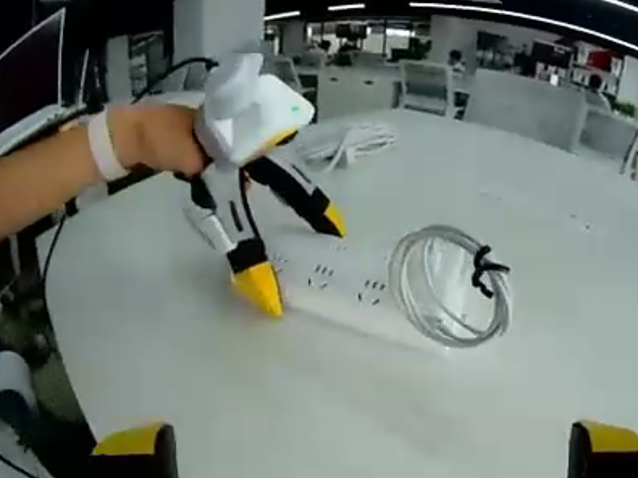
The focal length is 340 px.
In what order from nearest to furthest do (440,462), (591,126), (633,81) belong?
(440,462), (591,126), (633,81)

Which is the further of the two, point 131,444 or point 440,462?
point 440,462

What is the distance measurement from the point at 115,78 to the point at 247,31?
246.9 centimetres

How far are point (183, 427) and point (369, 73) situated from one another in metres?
3.06

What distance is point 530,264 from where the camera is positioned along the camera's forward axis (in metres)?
0.33

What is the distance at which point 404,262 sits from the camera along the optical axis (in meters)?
0.19

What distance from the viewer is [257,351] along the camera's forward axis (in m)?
0.25

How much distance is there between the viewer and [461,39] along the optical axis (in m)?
4.03

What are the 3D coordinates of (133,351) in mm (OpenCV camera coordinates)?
(-163, 88, 251)

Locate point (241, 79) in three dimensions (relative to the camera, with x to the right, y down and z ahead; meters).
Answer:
(-0.057, -0.111, 0.216)

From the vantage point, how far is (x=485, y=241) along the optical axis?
1.208 ft

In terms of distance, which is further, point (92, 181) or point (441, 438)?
point (92, 181)

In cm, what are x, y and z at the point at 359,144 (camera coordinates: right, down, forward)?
(7.1, -17.8, 62.0)

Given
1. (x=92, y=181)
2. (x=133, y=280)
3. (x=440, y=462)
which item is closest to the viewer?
(x=440, y=462)

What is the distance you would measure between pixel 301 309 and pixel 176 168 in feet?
0.52

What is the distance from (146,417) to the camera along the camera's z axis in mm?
197

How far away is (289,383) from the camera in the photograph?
222mm

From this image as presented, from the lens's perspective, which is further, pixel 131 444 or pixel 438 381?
pixel 438 381

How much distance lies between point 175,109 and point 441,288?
0.836 feet

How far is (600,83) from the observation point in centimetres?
315.2

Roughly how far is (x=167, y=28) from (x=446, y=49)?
4440 mm

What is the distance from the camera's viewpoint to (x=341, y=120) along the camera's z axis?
0.95m

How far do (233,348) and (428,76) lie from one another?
2591 millimetres
